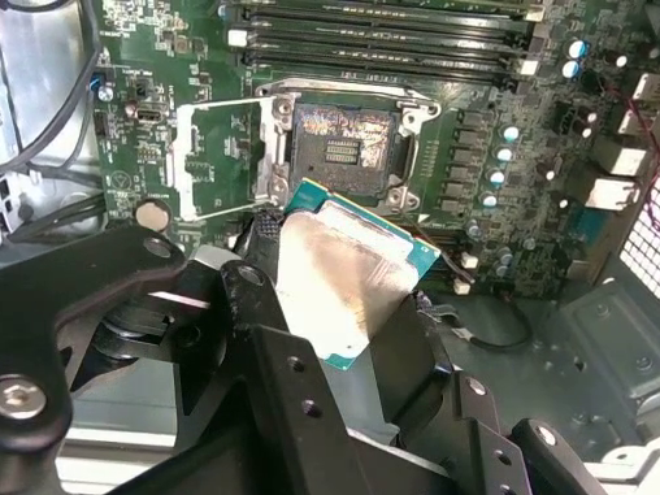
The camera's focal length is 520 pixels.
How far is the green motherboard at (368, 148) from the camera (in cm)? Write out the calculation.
True size ≈ 28.5 cm
Edge pixels: (100, 148), (591, 148)
Size in pixels = 591 − 100 = 491 px
Distance from the camera = focal length × true size ÷ size in pixels = 520 × 28.5 ÷ 491 = 30.2 cm
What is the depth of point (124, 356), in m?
0.106
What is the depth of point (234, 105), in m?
0.286
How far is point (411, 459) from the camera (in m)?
0.092
